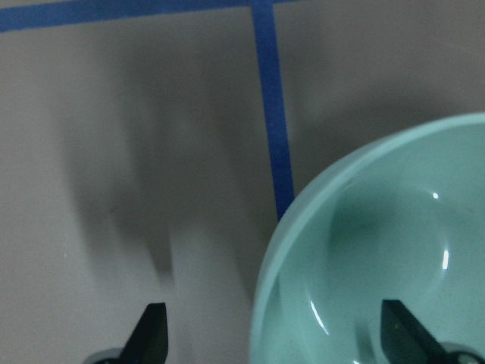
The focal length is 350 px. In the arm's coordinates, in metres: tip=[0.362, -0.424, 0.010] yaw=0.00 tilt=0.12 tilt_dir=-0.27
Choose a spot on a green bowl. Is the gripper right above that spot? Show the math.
Green bowl: at (388, 225)
Spot straight below the gripper: (268, 299)
Offset right in the image ≈ 0.060 m
Offset up in the image ≈ 0.033 m
Image right, in the arm's axes = (cos(yaw), sin(yaw)) = (cos(0.00), sin(0.00)) = (1.000, 0.000)
Image up, in the arm's axes = (-sin(yaw), cos(yaw)) = (0.000, 1.000)
Move = offset right × image right + offset up × image up = 0.060 × (1.000, 0.000) + 0.033 × (0.000, 1.000) = (0.060, 0.033) m
New position = tip + move = (0.362, -0.424) + (0.060, 0.033) = (0.422, -0.391) m
Distance to move = √(0.060² + 0.033²) = 0.068 m
Lined up (within 0.02 m)? 0.068 ≥ 0.02, so no
